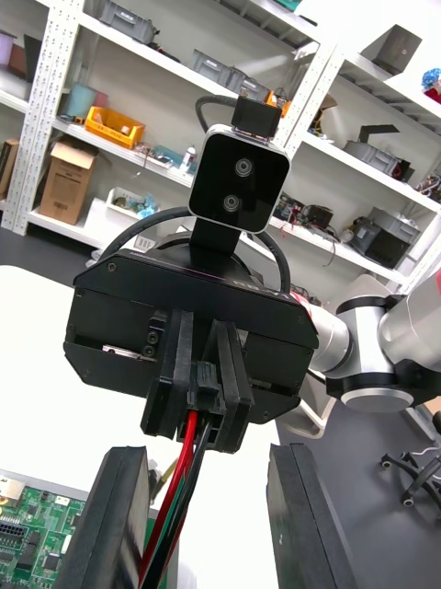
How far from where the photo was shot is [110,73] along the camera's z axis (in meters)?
2.310

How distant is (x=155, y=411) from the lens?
111 mm

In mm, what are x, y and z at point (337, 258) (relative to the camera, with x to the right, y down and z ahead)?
(951, -277, 2851)

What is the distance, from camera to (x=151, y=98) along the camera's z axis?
2374 mm

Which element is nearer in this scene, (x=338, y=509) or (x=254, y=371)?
(x=254, y=371)

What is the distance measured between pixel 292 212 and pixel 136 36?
55.82 inches

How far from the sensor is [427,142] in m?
2.547

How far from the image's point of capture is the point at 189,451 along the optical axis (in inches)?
4.18

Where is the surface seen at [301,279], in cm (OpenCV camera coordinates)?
(68.4, -11.2, 292.9)

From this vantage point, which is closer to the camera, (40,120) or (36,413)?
(36,413)

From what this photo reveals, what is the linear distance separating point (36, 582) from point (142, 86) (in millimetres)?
2619

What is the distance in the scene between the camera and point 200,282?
163 mm

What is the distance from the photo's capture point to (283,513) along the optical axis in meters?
0.086

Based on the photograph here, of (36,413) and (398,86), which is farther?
(398,86)

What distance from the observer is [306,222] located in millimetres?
2730

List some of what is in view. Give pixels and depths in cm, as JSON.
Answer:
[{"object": "plug", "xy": [208, 394], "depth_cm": 11.2}]

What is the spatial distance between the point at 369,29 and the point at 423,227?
1384 mm

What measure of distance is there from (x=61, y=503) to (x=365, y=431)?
2.316 m
